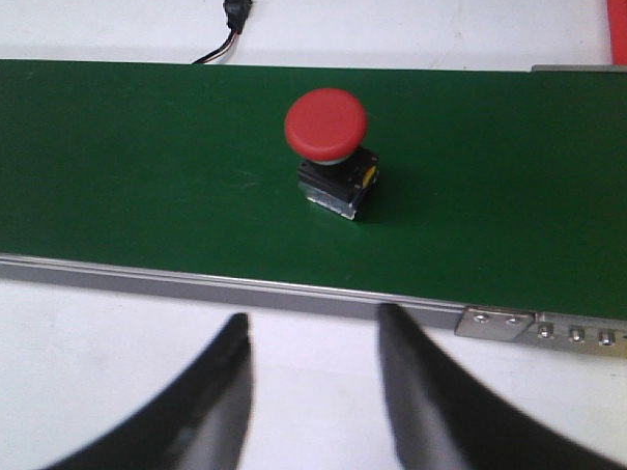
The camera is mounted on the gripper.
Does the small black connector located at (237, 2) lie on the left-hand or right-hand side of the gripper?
With the gripper as reference, the small black connector located at (237, 2) sits to the left.
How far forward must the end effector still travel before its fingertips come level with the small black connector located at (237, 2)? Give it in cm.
In the pointing direction, the distance still to close between the jaws and the small black connector located at (237, 2) is 38.3 cm.
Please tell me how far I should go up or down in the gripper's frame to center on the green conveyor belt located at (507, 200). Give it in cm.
In the end effector's frame, the vertical correction needed to align with the green conveyor belt located at (507, 200) is 2.4 cm down.
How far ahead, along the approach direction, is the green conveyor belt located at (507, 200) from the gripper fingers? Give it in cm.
In the gripper's forward direction, the gap from the tips to the green conveyor belt located at (507, 200) measures 16.8 cm.
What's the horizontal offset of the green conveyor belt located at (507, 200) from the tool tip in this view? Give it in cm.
The left/right displacement of the green conveyor belt located at (507, 200) relative to the tool tip is 10.4 cm to the right.
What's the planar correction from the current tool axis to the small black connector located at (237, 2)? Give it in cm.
The in-plane displacement from the gripper axis to the small black connector located at (237, 2) amounts to 6.9 cm to the left and 8.2 cm up.
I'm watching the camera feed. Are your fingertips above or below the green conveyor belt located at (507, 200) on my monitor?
In the picture, the fingertips are below the green conveyor belt located at (507, 200).
